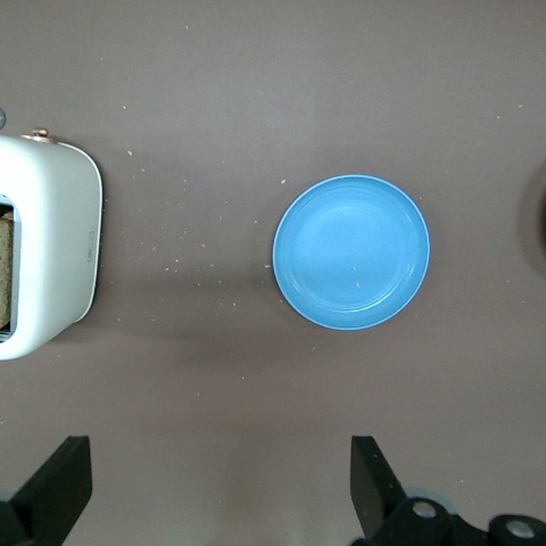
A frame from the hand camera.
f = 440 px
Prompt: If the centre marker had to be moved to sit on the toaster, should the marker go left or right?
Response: left

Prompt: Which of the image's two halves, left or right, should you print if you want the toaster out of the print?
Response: right

